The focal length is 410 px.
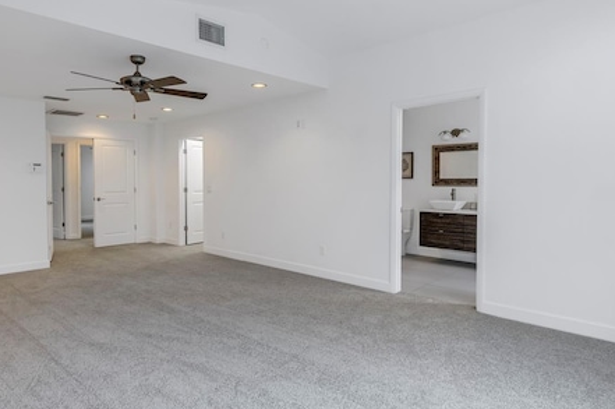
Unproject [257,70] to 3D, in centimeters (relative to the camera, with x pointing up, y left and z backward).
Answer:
(142, 55, -438)

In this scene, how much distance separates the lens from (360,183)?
16.5 feet

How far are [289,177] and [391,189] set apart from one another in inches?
64.2

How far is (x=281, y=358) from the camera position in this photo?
2.96 meters

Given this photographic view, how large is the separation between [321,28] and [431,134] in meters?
3.20

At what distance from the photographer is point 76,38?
3.30 m

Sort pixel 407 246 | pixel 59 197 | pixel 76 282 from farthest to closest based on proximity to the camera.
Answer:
pixel 59 197
pixel 407 246
pixel 76 282

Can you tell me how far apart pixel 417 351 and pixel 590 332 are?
5.00 ft

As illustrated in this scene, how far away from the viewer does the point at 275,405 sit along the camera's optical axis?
2324 mm

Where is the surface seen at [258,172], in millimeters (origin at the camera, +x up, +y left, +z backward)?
(487, 767, -6261)

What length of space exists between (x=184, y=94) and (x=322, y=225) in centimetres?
240

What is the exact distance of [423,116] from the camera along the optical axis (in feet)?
23.1

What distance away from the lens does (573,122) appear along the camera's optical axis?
361 centimetres

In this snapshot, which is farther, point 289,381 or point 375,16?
point 375,16

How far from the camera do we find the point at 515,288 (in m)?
3.96

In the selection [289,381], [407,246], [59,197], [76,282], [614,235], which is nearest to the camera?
[289,381]

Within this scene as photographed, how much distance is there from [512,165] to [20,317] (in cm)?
475

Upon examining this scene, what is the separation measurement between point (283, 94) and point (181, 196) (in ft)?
11.1

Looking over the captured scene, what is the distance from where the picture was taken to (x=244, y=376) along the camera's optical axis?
105 inches

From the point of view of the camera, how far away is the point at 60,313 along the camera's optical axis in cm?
376

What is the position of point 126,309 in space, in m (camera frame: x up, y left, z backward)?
(-1.04, 1.81, -3.95)

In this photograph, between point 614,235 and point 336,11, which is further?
point 336,11

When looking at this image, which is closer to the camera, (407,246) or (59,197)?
(407,246)
